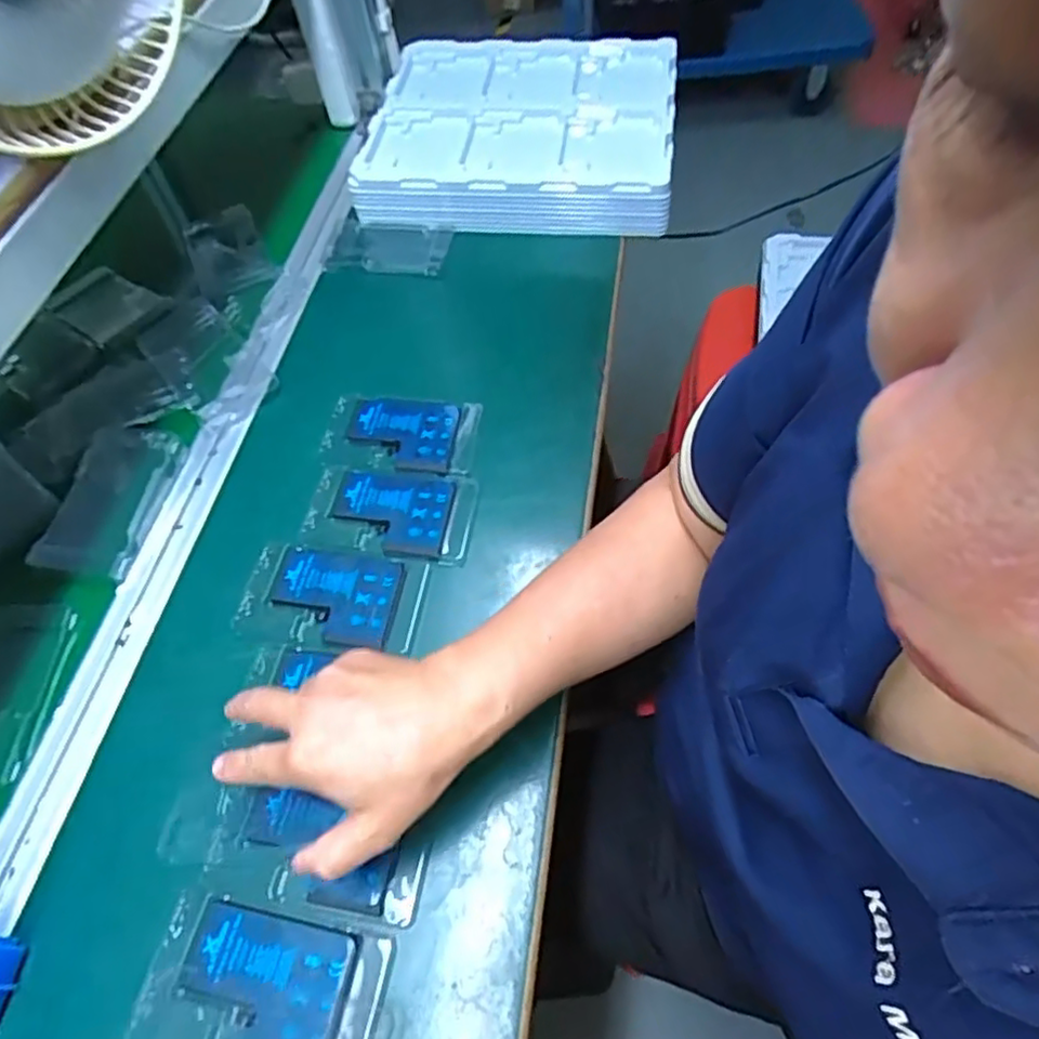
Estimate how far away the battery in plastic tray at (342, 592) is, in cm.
49.1
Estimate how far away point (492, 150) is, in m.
0.704
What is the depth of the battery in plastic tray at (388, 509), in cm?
52.7
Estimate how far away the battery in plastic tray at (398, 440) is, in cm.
56.3
